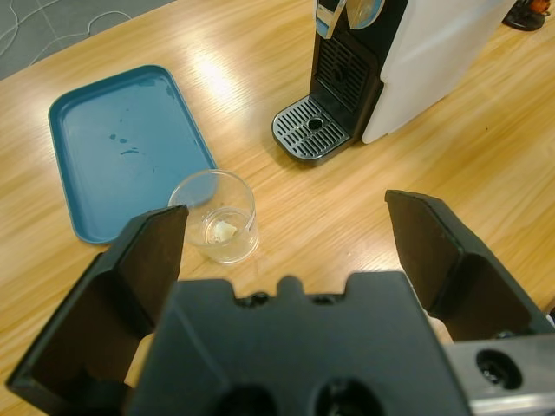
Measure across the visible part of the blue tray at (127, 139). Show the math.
True size ≈ 17.5 cm
Edge pixels: (61, 180), (192, 116)
Size in the image = √((192 − 61)² + (180 − 116)²) = 146 px
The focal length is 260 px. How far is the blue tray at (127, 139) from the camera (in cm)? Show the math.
Depth = focal length × true size ÷ size in the image = 260 × 17.5 ÷ 146 = 31.2 cm
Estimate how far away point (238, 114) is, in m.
0.355
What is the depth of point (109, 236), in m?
0.291
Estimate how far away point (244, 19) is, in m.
0.422
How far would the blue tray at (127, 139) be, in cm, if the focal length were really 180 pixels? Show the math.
Depth = focal length × true size ÷ size in the image = 180 × 17.5 ÷ 146 = 21.6 cm
